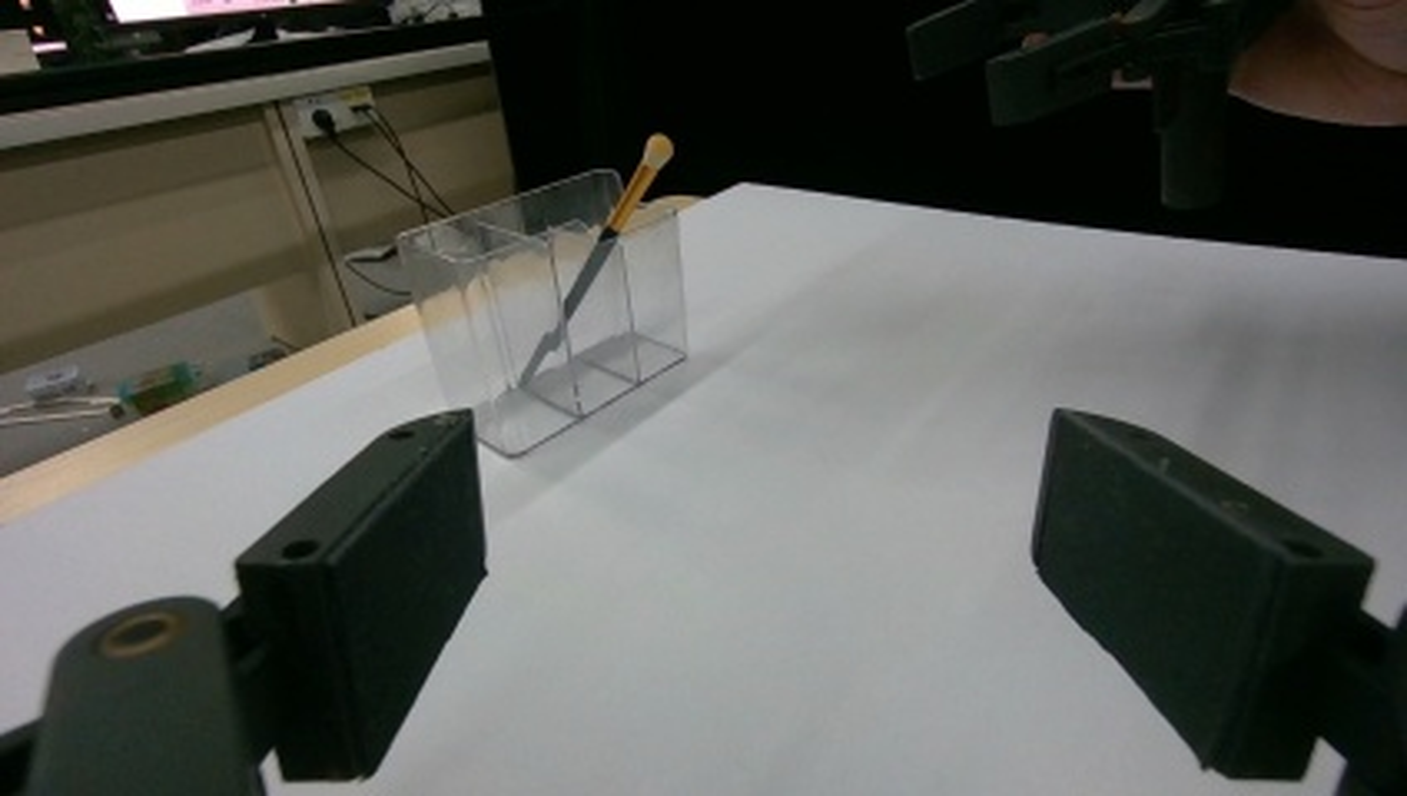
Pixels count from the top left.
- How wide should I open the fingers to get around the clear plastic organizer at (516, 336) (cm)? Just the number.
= 13.1
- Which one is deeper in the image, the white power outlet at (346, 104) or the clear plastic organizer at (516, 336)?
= white power outlet
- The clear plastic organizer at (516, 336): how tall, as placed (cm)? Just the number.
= 9.9
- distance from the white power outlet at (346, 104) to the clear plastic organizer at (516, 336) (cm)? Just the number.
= 150.1
